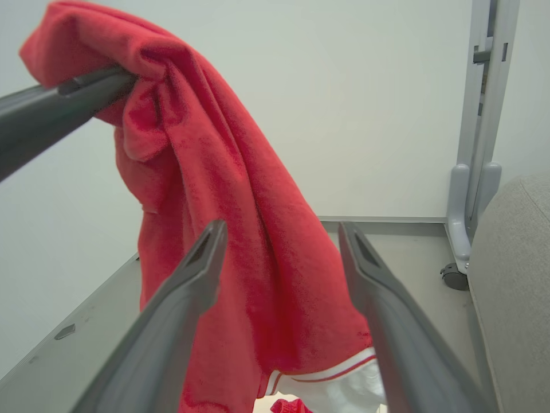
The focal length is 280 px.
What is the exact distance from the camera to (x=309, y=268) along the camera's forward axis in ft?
0.506

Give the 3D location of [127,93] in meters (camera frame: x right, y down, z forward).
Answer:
(-0.064, -0.049, 0.119)

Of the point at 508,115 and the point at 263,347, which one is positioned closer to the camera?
the point at 263,347

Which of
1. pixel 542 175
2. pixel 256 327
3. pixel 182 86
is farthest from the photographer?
pixel 542 175

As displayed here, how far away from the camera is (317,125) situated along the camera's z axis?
0.761 meters

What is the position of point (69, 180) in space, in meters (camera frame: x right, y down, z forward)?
(-0.540, -0.067, 0.721)

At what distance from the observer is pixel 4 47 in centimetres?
57.5

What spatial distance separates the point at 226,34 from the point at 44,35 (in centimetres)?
71.6

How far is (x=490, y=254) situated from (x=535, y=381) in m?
0.201

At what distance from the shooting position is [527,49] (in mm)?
545

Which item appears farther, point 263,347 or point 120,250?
point 120,250

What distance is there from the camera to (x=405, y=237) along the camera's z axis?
0.850 meters

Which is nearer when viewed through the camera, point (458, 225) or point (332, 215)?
point (458, 225)

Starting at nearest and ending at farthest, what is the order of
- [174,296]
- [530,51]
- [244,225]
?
[174,296] < [244,225] < [530,51]

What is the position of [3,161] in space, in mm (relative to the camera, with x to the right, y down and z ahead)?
(-100, -17, 99)

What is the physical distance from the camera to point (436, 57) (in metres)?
0.603

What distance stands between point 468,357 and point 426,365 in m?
0.621

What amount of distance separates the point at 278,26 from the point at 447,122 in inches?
18.16

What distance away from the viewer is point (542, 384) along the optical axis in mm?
269

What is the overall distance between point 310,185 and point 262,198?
72.8cm

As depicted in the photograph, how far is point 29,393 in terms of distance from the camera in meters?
0.644

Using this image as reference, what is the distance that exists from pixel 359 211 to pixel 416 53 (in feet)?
1.414

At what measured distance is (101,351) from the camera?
0.709 metres
